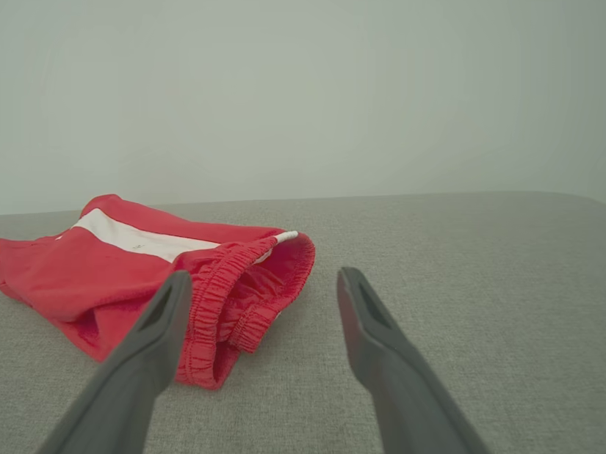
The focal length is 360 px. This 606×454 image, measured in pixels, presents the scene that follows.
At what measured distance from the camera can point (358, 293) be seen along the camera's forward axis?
0.095 m

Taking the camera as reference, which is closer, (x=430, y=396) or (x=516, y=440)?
(x=430, y=396)

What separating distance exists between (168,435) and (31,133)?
0.699 m

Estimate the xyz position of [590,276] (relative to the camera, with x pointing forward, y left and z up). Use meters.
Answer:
(0.321, -0.238, -0.041)

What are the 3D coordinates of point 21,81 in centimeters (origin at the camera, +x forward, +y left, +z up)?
(59.9, 50.4, 26.4)

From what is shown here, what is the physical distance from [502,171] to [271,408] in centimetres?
63.6

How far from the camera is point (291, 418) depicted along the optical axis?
20.0 centimetres

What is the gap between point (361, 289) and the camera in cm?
9.7

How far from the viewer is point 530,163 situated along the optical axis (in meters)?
0.677

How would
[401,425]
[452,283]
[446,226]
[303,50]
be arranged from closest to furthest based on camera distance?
[401,425], [452,283], [446,226], [303,50]

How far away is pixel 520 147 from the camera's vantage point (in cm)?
66.5

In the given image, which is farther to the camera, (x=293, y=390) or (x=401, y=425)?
(x=293, y=390)

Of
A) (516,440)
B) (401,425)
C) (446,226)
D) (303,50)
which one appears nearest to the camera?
(401,425)

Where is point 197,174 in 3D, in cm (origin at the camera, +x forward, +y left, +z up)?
(68.1, 20.3, 10.1)

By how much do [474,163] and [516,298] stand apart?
43.8 cm

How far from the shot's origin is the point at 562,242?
37.2 centimetres

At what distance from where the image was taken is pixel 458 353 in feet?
0.798

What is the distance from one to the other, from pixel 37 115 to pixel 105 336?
63.7cm

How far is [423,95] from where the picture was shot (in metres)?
0.628

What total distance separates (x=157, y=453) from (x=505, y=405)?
7.70 inches

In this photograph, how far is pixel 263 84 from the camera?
616mm

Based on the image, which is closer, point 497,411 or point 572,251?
point 497,411

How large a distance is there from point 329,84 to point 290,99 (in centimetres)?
6.8
